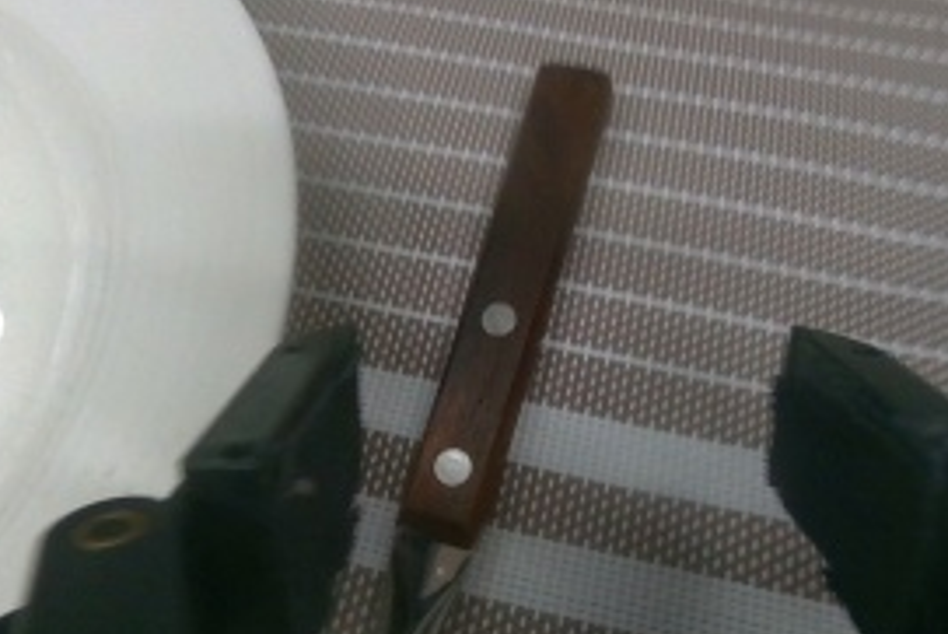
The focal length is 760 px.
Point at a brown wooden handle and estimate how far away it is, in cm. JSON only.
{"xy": [512, 292], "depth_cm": 13.4}
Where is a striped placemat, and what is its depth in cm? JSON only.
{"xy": [816, 194], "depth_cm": 15.2}
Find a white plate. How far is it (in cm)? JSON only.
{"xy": [22, 148], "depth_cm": 13.9}
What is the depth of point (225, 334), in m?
0.103
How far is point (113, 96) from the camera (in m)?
0.128
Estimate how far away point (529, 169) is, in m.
0.145
